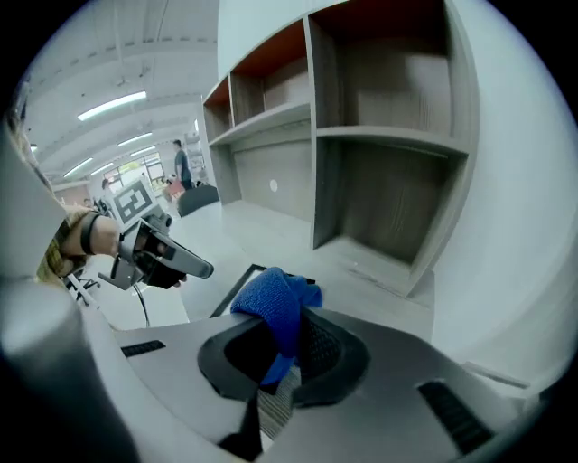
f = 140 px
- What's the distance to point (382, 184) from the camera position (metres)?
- 0.287 metres.
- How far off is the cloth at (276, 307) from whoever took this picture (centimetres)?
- Maybe 8.4 centimetres.
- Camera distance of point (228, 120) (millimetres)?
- Point (228, 120) sits about 569 millimetres away.
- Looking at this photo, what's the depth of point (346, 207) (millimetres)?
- Roughly 382 millimetres.
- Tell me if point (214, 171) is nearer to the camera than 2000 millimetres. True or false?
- true
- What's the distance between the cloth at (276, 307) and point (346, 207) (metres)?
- Close to 0.370 metres.
